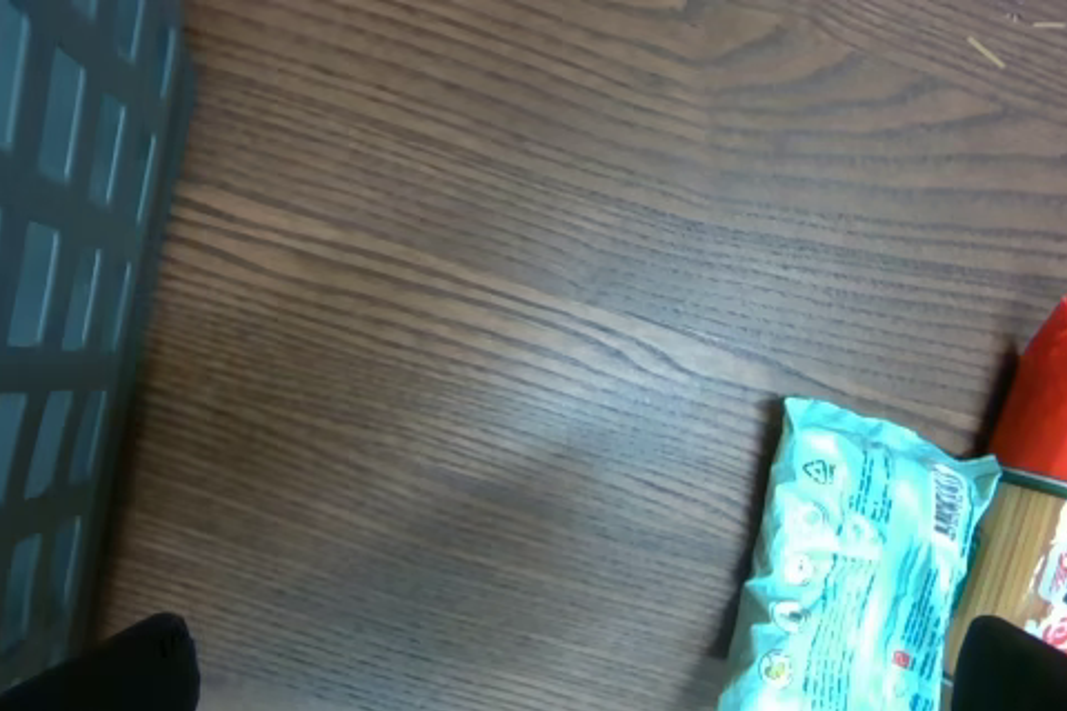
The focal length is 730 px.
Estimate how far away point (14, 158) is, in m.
0.15
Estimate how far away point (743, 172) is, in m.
0.27
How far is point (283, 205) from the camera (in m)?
0.26
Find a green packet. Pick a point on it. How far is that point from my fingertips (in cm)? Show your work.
Where the fingertips would meet: pixel (558, 658), depth ≈ 9.5 cm
Green packet: pixel (876, 503), depth ≈ 25.0 cm
Forward = object depth - fingertip depth = 25.0 - 9.5 = 15.5 cm
Right of the fingertips ≈ 10.9 cm
Down from the fingertips ≈ 0.1 cm
Total distance = √(forward² + right² + down²) = √(15.5² + 10.9² + 0.1²) = 18.9 cm
